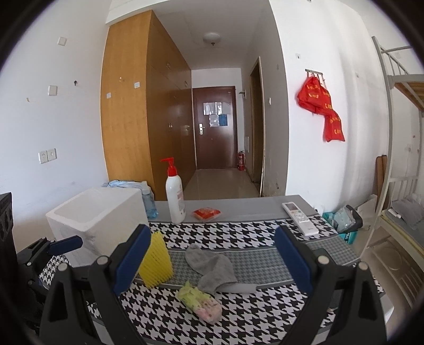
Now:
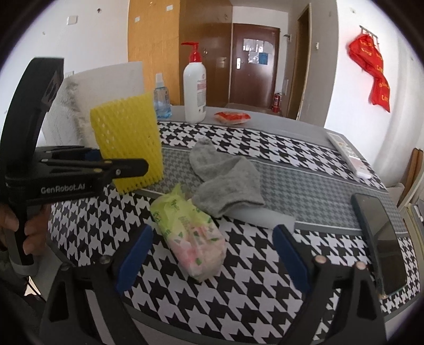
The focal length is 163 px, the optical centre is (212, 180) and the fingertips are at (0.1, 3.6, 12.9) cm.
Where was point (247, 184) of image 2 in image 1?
[226, 272]
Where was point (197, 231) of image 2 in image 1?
[205, 303]
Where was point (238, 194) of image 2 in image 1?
[221, 280]
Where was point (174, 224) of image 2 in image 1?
[194, 302]
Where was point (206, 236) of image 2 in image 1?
[210, 304]
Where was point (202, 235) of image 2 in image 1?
[208, 304]
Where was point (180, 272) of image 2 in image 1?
[201, 323]
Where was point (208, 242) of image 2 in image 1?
[212, 306]
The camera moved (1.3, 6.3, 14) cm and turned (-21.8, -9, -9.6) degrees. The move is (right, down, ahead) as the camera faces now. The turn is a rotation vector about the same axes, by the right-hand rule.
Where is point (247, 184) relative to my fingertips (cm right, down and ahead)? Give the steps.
Match in image 1: (226, 272)
Lens distortion: too large to triangulate
Depth by eye ≈ 17.0 cm
Right of the camera ≈ 3.8 cm
Down from the camera ≈ 0.4 cm
From the fingertips = (right, down, depth) - fingertips = (3.8, 0.4, 17.0) - (0.1, 3.6, 12.9) = (3.7, -3.2, 4.1) cm
Would the fingertips close on that exact spot? no
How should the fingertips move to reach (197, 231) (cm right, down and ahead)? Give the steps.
Match in image 1: (205, 303)
Lens distortion: too large to triangulate
Depth by eye ≈ 12.0 cm
Right of the camera ≈ -1.2 cm
Down from the camera ≈ 3.9 cm
From the fingertips = (right, down, depth) - fingertips = (-1.2, 3.9, 12.0) - (0.1, 3.6, 12.9) = (-1.3, 0.3, -0.9) cm
Would the fingertips close on that exact spot? yes
